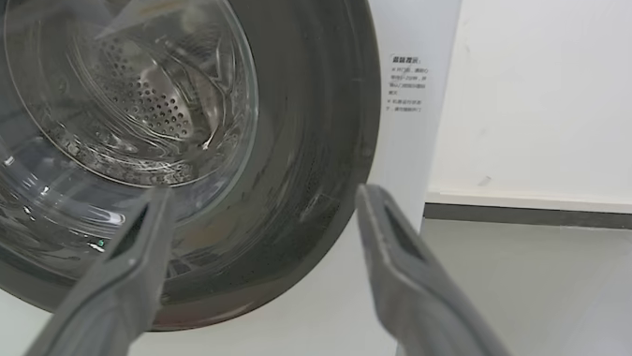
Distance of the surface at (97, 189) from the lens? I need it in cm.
48.9 cm

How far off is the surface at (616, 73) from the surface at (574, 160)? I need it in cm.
19.9 cm

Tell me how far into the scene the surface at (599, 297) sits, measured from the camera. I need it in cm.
94.9 cm

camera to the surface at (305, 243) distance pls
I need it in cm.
41.7 cm

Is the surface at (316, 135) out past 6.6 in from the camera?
Yes

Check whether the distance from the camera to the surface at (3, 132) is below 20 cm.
No

